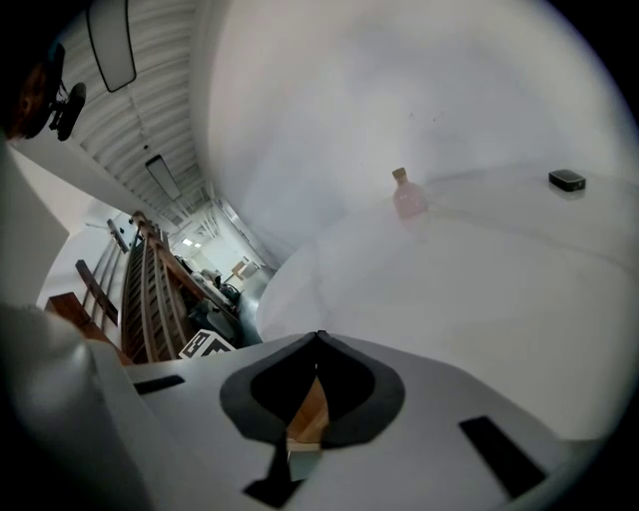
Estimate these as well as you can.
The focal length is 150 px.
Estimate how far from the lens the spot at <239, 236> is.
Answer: 3251 mm
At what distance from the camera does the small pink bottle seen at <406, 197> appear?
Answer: 304 mm
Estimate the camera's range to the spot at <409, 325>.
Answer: 143 mm
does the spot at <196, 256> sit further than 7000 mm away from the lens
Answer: no
